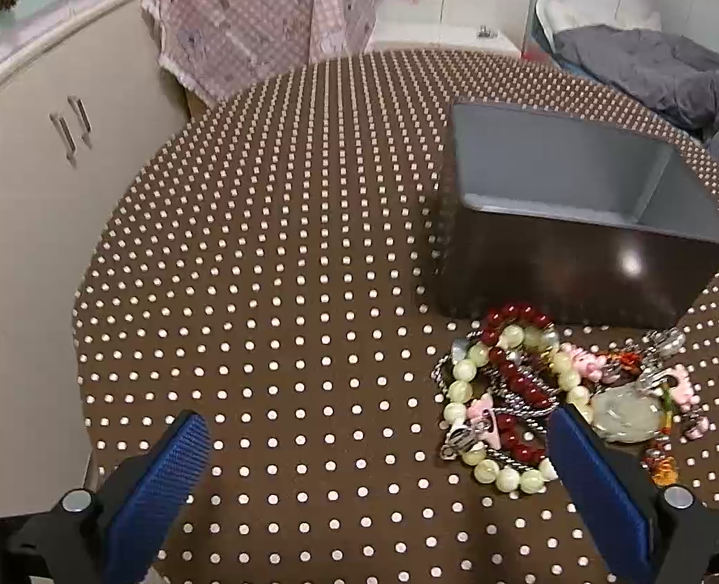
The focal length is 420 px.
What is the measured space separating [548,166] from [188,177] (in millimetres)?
239

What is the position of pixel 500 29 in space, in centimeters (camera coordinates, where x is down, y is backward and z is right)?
(-112.8, -148.4, 58.9)

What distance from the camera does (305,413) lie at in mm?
170

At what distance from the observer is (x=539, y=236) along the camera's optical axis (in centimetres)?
15.3

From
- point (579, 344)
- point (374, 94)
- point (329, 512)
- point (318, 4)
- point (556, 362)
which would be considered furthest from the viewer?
point (318, 4)

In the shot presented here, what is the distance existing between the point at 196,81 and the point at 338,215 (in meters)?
1.047

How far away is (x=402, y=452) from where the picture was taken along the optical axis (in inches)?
6.25

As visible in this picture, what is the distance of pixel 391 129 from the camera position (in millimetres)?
310

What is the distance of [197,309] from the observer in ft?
0.667

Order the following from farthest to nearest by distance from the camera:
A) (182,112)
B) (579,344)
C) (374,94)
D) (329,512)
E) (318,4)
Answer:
(182,112), (318,4), (374,94), (579,344), (329,512)

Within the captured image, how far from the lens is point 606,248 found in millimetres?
152

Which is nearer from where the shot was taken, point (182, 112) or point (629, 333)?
point (629, 333)

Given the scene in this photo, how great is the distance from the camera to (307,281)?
214 millimetres

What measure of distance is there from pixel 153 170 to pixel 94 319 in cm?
13.6

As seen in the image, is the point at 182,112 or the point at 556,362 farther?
the point at 182,112

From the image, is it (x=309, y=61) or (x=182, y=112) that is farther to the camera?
(x=182, y=112)

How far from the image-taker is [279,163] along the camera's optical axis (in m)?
0.282

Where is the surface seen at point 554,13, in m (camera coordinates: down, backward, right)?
(-1.103, -1.268, 0.755)

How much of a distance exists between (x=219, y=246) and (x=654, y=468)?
248 mm

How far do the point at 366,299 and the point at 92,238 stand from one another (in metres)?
0.815

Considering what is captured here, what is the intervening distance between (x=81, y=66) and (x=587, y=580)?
1007mm

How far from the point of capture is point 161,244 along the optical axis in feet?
0.766

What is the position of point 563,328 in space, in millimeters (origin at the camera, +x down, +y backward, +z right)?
(18, -194, 102)
